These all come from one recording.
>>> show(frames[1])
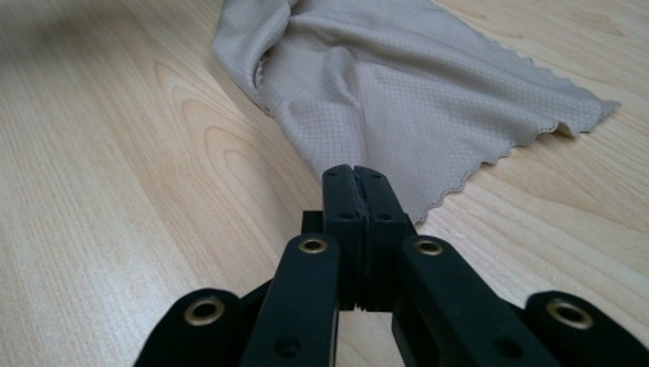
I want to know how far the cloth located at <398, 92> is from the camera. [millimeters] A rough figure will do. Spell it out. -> two hundred eight millimetres
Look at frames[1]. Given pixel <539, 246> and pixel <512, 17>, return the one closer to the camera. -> pixel <539, 246>
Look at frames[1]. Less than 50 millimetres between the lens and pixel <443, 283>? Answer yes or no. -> no
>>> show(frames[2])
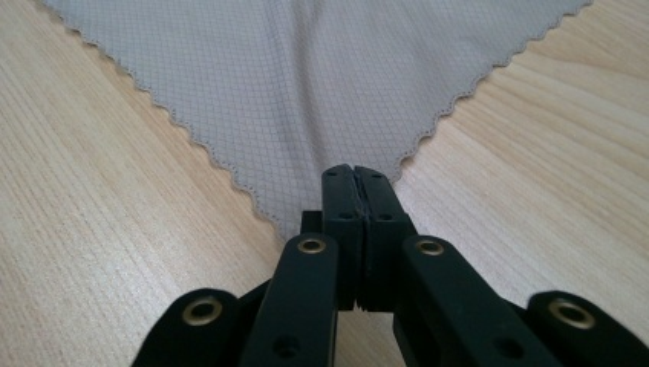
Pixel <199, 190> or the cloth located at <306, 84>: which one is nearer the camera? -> pixel <199, 190>
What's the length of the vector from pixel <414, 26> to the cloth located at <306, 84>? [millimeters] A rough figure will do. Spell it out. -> sixty-three millimetres
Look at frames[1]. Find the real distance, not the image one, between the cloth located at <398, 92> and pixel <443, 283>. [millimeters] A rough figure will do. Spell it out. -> one hundred sixty-six millimetres
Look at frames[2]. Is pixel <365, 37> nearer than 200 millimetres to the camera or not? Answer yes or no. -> yes
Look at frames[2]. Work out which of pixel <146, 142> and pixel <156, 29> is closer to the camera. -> pixel <146, 142>
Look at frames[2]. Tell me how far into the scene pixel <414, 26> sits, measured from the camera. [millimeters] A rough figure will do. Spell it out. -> one hundred sixty-one millimetres
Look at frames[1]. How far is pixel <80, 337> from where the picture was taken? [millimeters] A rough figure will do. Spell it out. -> one hundred thirty-two millimetres
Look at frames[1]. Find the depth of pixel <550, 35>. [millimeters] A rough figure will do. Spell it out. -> two hundred forty-seven millimetres
